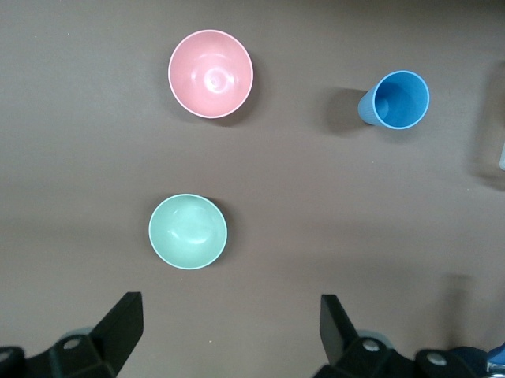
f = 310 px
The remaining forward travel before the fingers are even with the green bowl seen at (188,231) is 40.7 cm.
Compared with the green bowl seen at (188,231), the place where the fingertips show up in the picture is lower.
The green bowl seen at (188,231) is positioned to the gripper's left.
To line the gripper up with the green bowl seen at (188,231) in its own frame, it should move 11.0 cm to the left and 6.6 cm down.
